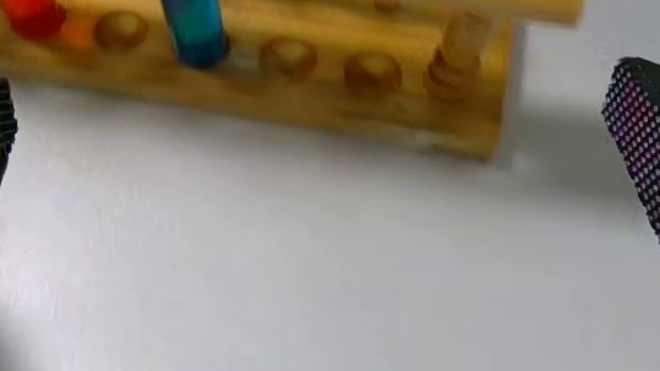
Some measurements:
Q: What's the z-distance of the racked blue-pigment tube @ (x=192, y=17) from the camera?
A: That's 24.0 centimeters.
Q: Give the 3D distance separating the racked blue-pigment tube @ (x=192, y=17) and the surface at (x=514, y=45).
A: Close to 12.0 centimeters.
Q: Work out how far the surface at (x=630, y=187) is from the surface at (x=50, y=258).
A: Somewhere around 18.9 centimeters.
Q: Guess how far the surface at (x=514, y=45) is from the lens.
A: Close to 29.2 centimeters.
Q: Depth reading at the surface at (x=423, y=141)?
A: Approximately 26.7 centimeters.
